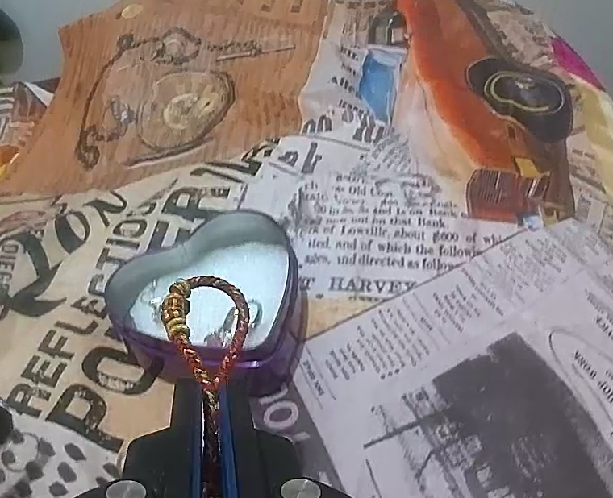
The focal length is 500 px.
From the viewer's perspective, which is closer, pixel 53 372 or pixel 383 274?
pixel 53 372

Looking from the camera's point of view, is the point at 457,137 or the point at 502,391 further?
the point at 457,137

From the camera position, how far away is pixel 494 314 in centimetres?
24.4

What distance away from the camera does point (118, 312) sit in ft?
0.778

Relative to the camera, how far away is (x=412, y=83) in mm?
590

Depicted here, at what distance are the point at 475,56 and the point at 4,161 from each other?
0.852 meters

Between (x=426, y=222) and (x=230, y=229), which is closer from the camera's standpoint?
(x=230, y=229)

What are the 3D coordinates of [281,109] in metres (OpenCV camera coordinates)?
(-0.022, -0.145, 0.505)

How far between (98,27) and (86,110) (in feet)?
0.486

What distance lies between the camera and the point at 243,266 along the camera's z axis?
255 millimetres

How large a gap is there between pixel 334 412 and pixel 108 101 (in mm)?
523

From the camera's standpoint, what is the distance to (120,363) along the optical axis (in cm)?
24.3

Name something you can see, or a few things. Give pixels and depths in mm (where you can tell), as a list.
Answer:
- tin (289, 329): 228 mm
- red-and-gold braided cord (208, 337)

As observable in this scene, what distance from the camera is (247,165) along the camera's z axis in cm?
38.0

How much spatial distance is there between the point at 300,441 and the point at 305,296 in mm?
88

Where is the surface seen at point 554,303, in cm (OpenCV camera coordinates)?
(13.5, 2.7, 24.4)

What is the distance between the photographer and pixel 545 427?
0.619ft

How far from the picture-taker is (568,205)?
0.461 meters
